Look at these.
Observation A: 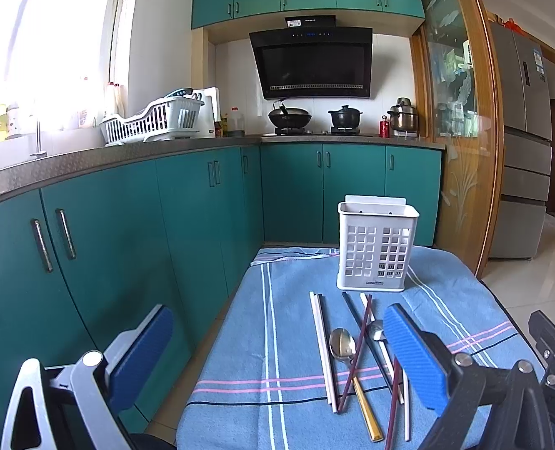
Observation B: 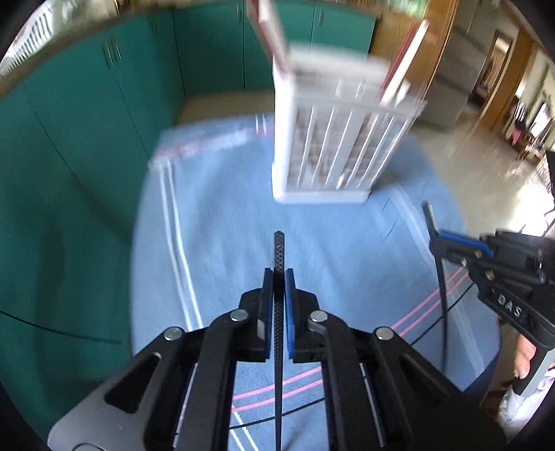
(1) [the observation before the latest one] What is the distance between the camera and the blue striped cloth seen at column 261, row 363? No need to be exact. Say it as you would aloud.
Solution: Thirty-one centimetres.
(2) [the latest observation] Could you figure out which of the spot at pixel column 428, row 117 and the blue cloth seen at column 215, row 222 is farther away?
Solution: The spot at pixel column 428, row 117.
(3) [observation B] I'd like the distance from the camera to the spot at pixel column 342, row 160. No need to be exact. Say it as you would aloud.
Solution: Twenty-two centimetres.
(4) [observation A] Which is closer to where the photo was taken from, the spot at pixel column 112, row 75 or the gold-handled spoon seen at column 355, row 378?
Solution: The gold-handled spoon seen at column 355, row 378.
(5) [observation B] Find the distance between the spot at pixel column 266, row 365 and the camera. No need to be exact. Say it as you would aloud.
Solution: Eighteen centimetres.
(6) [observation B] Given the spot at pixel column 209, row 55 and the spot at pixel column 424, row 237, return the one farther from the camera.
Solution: The spot at pixel column 209, row 55.
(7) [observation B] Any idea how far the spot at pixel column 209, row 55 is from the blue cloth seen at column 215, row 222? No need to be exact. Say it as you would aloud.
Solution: One hundred thirty-three centimetres.
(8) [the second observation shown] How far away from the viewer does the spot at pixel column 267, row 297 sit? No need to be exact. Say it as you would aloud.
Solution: Nine centimetres.
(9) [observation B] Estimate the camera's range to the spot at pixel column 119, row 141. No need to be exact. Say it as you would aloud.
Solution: Fifty-five centimetres.
